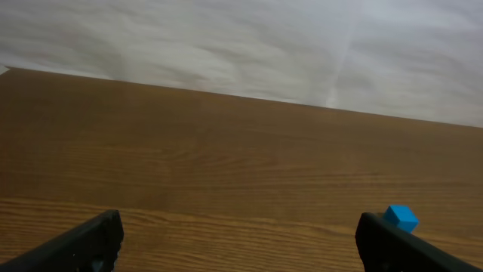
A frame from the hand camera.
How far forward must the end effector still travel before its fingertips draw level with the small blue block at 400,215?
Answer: around 176 millimetres
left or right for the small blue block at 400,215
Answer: right
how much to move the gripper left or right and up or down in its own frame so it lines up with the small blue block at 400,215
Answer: 200 millimetres right, 156 millimetres down
